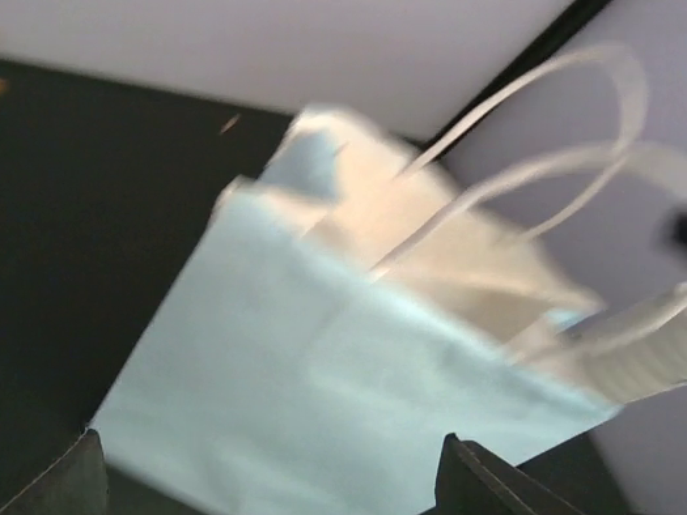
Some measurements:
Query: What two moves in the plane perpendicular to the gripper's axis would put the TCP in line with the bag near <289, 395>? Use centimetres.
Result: Shift 0.8 cm to the right and 9.2 cm down.
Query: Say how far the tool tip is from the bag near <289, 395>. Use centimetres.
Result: 16.9 cm, roughly.
